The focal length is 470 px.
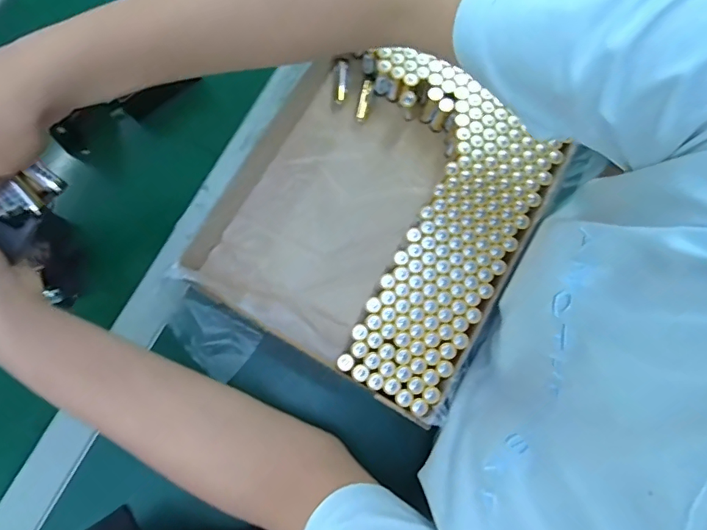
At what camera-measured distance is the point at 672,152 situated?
0.228 m

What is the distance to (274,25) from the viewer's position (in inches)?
11.86

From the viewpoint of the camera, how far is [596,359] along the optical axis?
0.246m

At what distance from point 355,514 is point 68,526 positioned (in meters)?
0.285

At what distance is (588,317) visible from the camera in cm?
25.9

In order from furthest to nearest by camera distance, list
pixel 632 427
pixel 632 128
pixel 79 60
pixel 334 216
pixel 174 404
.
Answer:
1. pixel 334 216
2. pixel 174 404
3. pixel 79 60
4. pixel 632 128
5. pixel 632 427

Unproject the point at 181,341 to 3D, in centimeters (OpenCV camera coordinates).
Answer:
(-15.7, 6.9, 42.9)

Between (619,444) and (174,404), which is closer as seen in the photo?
(619,444)

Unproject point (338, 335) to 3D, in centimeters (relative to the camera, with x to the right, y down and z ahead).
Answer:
(-1.5, 6.6, 44.7)

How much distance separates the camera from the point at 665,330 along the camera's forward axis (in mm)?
210

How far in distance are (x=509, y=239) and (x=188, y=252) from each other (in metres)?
0.283

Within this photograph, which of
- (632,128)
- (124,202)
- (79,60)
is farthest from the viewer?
(124,202)

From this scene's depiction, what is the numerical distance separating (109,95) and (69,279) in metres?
0.235

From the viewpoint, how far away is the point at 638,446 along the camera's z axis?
0.676ft

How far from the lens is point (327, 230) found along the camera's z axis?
0.465 metres

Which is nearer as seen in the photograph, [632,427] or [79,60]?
[632,427]

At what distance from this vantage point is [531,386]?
1.001ft

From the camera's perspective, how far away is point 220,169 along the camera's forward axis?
0.470 metres

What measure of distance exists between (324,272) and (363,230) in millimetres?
56

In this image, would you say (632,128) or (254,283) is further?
(254,283)

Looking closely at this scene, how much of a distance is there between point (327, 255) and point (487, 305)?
15.6cm

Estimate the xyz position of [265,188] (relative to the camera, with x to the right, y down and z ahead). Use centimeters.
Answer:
(-8.8, -7.7, 46.5)

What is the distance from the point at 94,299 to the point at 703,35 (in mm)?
522
